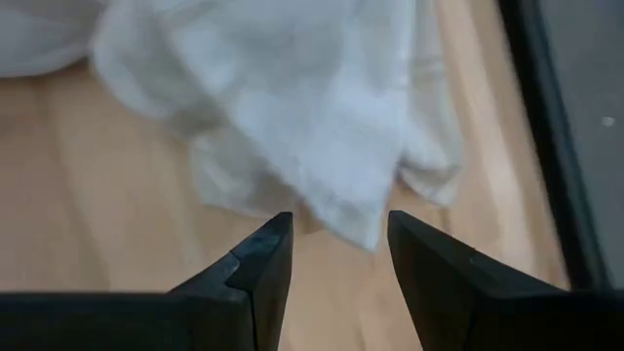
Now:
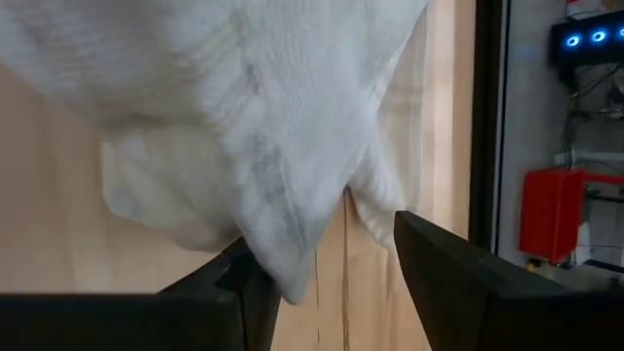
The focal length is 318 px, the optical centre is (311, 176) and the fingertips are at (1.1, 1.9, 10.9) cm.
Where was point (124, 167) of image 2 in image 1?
[201, 162]
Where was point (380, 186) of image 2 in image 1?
[416, 152]
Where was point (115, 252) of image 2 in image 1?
[208, 234]
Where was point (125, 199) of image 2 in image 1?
[208, 188]
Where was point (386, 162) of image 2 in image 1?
[419, 132]
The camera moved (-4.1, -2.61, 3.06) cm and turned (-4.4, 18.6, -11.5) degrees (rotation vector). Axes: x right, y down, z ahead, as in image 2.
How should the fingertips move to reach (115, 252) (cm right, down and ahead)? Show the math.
Match in image 1: (208, 234)
Lens distortion: small
Without the rotation = (208, 234) rotated by (4.4, -18.6, 11.5) degrees = (68, 180)
Disparity in y = 180 - 252 = -72 px
Pixels from centre = 180 - 176 = 4 px
Depth = (focal length * move down - pixels from centre * move ahead) / disparity = (318 * (-2.61) - 4 * 3.06) / (-72) = (-829.98 - 12.24) / (-72) = -842.22 / (-72) = 11.7 cm
Right of the camera = (x - centre x) * depth / focal length = (115 - 311) * 11.7 / 318 = -7.2 cm
Down from the camera = (y - centre y) * depth / focal length = (252 - 176) * 11.7 / 318 = 2.8 cm
Offset = (right, down, depth) - fingertips = (-7.2, 2.8, 11.7) - (1.1, 1.9, 10.9) = (-8.3, 0.9, 0.8) cm
Is that point where the fingertips would close? no
